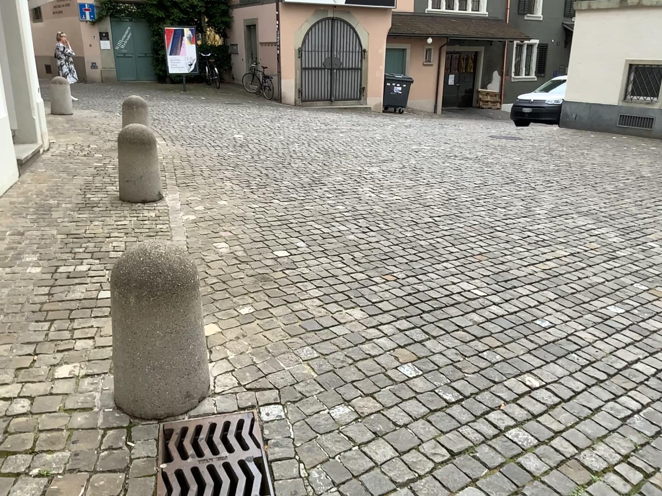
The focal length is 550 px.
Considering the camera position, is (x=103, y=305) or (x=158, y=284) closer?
(x=158, y=284)

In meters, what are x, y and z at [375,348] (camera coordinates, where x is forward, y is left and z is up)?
(2.84, -0.26, -0.52)

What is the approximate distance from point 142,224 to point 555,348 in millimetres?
3186

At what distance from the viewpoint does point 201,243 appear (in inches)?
163

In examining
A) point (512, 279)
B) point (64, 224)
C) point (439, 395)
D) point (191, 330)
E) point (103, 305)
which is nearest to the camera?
point (191, 330)

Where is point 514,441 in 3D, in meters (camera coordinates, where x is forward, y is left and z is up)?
(2.25, -0.77, -0.79)

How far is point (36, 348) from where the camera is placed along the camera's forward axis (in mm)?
2648

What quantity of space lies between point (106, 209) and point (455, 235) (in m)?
3.07

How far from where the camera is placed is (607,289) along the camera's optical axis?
12.8 feet

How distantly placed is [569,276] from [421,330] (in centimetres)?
166

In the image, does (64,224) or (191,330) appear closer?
(191,330)

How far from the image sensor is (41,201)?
16.3 feet

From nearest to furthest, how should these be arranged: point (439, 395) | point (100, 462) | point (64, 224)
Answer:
point (100, 462) < point (439, 395) < point (64, 224)

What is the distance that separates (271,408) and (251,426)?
0.13m

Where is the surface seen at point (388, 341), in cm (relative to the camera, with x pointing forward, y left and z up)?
(293, -33, -49)

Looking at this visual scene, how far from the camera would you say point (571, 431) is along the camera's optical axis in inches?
92.7

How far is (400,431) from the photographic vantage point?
2.24 meters

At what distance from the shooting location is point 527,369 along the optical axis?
2.78 meters

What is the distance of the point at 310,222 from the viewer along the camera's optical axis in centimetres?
489

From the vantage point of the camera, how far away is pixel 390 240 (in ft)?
15.0

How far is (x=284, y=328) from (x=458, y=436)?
3.63 ft

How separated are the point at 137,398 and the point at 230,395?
386 mm
